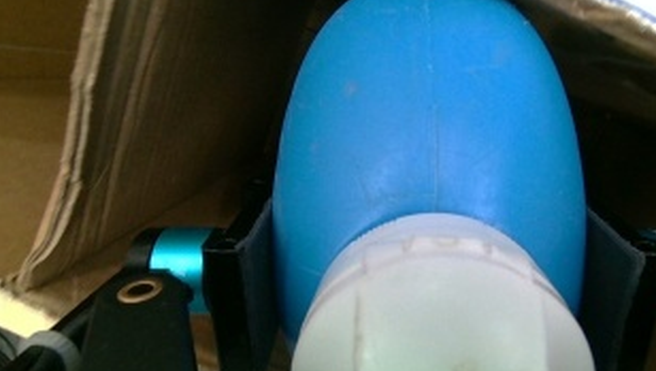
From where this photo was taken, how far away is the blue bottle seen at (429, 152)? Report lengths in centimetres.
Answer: About 7.2 cm from the camera.
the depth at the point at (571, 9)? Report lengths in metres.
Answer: About 0.071 m.
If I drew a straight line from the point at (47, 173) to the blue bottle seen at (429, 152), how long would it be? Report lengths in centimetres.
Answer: Just about 12.8 cm.
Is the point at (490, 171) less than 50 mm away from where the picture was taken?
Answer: No
